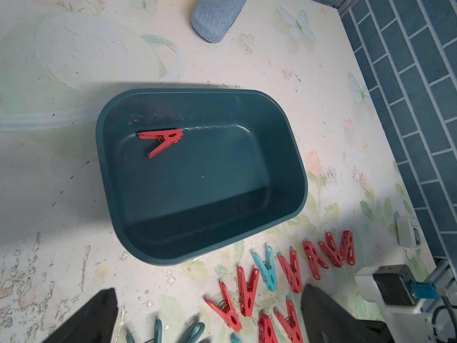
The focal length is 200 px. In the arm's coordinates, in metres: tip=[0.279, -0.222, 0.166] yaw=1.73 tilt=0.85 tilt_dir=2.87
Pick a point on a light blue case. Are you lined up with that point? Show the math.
Light blue case: pixel (219, 6)
Where the gripper would land if it went straight down: (164, 267)
Error right in the image ≈ 0.073 m
Error up in the image ≈ 0.359 m
Image right, in the arm's axes = (cos(yaw), sin(yaw)) = (cos(1.73), sin(1.73)) = (-0.159, 0.987)
Image up, in the arm's axes = (-sin(yaw), cos(yaw)) = (-0.987, -0.159)
Move = error right × image right + error up × image up = 0.073 × (-0.159, 0.987) + 0.359 × (-0.987, -0.159) = (-0.366, 0.015) m
Goal = tip + move = (0.279, -0.222) + (-0.366, 0.015) = (-0.087, -0.207) m
Distance to move = √((-0.366)² + 0.015²) = 0.366 m
Lined up (within 0.02 m)? 0.366 ≥ 0.02, so no
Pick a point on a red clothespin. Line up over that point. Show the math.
Red clothespin: pixel (168, 136)
Where the gripper would land if it went straight down: (164, 267)
Error right in the image ≈ 0.009 m
Error up in the image ≈ 0.142 m
Image right, in the arm's axes = (cos(yaw), sin(yaw)) = (cos(1.73), sin(1.73)) = (-0.159, 0.987)
Image up, in the arm's axes = (-sin(yaw), cos(yaw)) = (-0.987, -0.159)
Move = error right × image right + error up × image up = 0.009 × (-0.159, 0.987) + 0.142 × (-0.987, -0.159) = (-0.142, -0.014) m
Goal = tip + move = (0.279, -0.222) + (-0.142, -0.014) = (0.137, -0.236) m
Distance to move = √((-0.142)² + (-0.014)²) = 0.143 m
Already lined up (within 0.02 m)? 0.143 ≥ 0.02, so no
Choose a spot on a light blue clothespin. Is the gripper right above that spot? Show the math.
Light blue clothespin: pixel (267, 268)
Where the gripper would land if it went straight down: (164, 267)
Error right in the image ≈ 0.164 m
Error up in the image ≈ -0.016 m
Image right, in the arm's axes = (cos(yaw), sin(yaw)) = (cos(1.73), sin(1.73)) = (-0.159, 0.987)
Image up, in the arm's axes = (-sin(yaw), cos(yaw)) = (-0.987, -0.159)
Move = error right × image right + error up × image up = 0.164 × (-0.159, 0.987) + (-0.016) × (-0.987, -0.159) = (-0.010, 0.164) m
Goal = tip + move = (0.279, -0.222) + (-0.010, 0.164) = (0.269, -0.058) m
Distance to move = √((-0.010)² + 0.164²) = 0.164 m
Lined up (within 0.02 m)? 0.164 ≥ 0.02, so no
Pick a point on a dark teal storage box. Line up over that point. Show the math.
Dark teal storage box: pixel (190, 199)
Where the gripper would land if it went straight down: (164, 267)
Error right in the image ≈ 0.043 m
Error up in the image ≈ 0.069 m
Image right, in the arm's axes = (cos(yaw), sin(yaw)) = (cos(1.73), sin(1.73)) = (-0.159, 0.987)
Image up, in the arm's axes = (-sin(yaw), cos(yaw)) = (-0.987, -0.159)
Move = error right × image right + error up × image up = 0.043 × (-0.159, 0.987) + 0.069 × (-0.987, -0.159) = (-0.075, 0.031) m
Goal = tip + move = (0.279, -0.222) + (-0.075, 0.031) = (0.204, -0.191) m
Distance to move = √((-0.075)² + 0.031²) = 0.081 m
Already lined up (within 0.02 m)? 0.081 ≥ 0.02, so no
